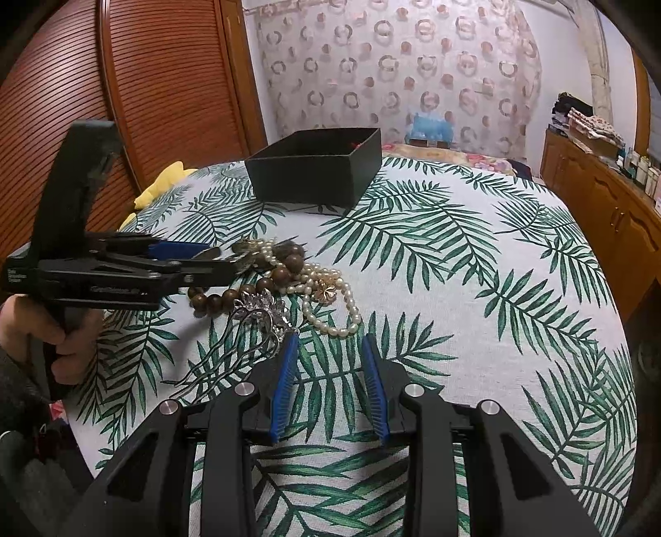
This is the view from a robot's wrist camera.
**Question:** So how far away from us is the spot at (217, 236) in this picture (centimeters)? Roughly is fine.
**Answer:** The camera is 26 centimeters from the spot at (217, 236).

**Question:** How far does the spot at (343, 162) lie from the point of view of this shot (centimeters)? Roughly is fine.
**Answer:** Depth: 22 centimeters.

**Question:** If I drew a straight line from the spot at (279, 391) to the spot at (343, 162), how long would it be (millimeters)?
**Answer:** ~206 millimeters

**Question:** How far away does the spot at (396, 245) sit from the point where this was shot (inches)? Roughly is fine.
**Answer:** Close to 8 inches.

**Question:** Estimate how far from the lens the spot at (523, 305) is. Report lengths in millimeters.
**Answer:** It's about 141 millimeters away.

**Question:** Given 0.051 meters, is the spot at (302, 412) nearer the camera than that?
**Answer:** no

